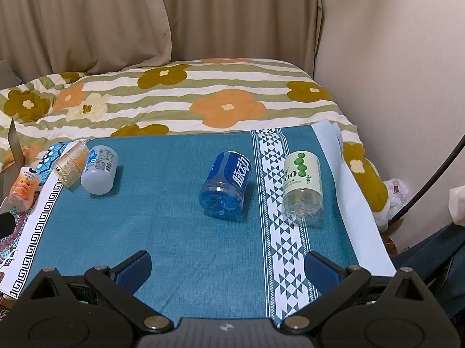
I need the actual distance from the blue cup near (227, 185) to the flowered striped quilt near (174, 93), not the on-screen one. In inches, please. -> 32.2 inches
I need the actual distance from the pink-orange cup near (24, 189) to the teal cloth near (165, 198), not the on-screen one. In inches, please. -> 11.9 inches
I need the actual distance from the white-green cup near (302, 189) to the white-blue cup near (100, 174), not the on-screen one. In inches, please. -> 12.7 inches
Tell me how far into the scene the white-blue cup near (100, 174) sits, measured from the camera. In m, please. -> 0.362 meters
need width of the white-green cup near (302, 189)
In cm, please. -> 5.8 centimeters
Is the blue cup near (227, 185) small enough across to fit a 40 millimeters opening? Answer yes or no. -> no
